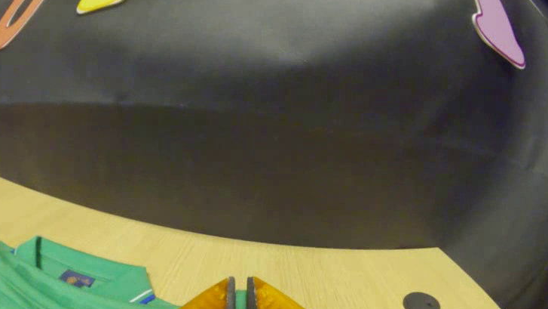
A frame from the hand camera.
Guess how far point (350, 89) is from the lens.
0.223 metres
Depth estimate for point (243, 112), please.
0.230 metres
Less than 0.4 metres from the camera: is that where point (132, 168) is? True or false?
True
